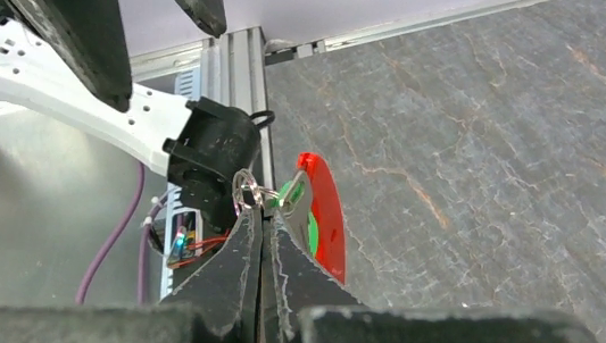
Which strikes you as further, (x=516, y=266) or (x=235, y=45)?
(x=235, y=45)

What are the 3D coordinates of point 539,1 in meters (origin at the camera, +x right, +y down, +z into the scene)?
(0.303, -0.219, 0.647)

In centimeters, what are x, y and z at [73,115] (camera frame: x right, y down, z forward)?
(-19.9, -4.9, 41.1)

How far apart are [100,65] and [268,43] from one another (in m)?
0.600

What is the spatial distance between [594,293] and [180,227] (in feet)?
1.304

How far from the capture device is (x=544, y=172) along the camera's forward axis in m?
0.507

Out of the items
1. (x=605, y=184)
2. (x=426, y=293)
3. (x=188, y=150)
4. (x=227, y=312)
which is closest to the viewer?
(x=227, y=312)

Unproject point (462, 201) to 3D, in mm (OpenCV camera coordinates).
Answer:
(158, 30, 504)

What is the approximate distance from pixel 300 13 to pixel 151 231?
1.232ft

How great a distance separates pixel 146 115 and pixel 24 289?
0.911 feet

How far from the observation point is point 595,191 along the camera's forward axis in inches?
19.14

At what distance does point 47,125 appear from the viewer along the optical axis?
2.238 feet

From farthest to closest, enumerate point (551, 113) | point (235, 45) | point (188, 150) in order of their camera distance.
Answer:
point (235, 45) > point (551, 113) > point (188, 150)

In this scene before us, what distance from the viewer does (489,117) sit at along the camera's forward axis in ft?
1.828

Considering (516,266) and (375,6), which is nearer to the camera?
(516,266)

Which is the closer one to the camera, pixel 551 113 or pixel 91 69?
pixel 91 69

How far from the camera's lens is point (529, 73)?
582mm

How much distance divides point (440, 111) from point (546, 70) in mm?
131

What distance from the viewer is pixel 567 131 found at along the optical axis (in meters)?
0.529

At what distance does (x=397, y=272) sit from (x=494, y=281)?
84 mm

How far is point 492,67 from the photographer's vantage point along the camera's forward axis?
59.8cm

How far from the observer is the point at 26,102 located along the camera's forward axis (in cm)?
41.4

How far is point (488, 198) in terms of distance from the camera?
502 mm
